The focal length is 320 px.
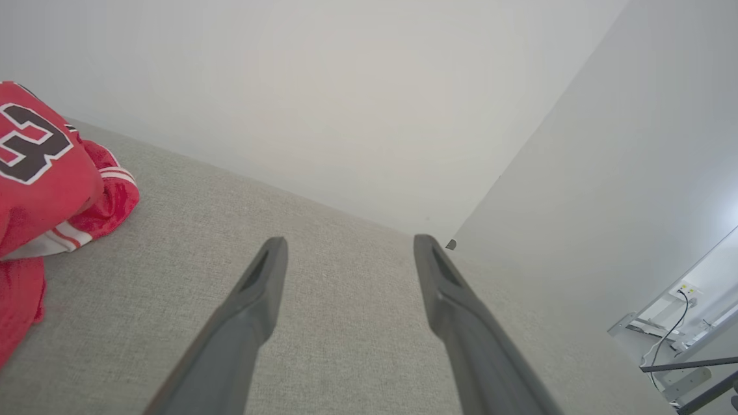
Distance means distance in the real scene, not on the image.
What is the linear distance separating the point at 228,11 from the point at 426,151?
0.43 meters

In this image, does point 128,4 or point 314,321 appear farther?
point 128,4

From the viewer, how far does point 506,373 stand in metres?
0.06

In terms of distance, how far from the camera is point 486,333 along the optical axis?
71 millimetres

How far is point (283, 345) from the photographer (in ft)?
0.79

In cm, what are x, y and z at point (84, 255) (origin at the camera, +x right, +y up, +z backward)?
(-21.1, -3.6, -22.4)

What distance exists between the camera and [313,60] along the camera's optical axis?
0.53 metres

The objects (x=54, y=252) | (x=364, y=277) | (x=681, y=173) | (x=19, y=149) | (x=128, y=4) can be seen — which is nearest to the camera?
(x=19, y=149)

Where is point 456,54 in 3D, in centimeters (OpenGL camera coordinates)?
(15.9, 28.1, -58.2)

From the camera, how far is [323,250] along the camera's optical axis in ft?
1.14

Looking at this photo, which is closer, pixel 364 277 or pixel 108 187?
pixel 108 187

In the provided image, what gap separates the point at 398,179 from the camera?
0.69 metres

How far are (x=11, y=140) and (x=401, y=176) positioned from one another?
59.2 centimetres

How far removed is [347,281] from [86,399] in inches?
8.22

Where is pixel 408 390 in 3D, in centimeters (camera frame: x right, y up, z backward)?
(3.0, -14.4, -26.0)

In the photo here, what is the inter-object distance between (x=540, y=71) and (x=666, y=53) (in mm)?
321

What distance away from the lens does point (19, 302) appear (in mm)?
161

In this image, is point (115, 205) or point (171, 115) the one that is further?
point (171, 115)

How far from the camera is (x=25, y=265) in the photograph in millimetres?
173

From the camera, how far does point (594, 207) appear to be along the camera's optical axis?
0.91m

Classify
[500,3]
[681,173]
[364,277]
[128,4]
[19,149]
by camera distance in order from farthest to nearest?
[681,173]
[500,3]
[128,4]
[364,277]
[19,149]

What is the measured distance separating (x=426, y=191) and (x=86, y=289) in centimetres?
61.5

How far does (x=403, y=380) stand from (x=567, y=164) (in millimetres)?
724
